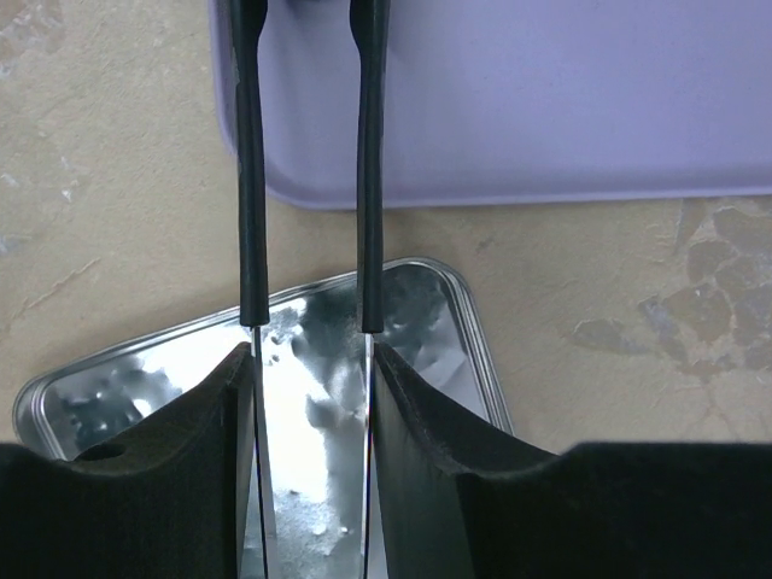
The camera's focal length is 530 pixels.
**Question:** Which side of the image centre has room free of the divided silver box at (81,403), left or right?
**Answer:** right

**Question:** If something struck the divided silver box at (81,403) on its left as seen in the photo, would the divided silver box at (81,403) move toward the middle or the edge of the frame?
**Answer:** the middle

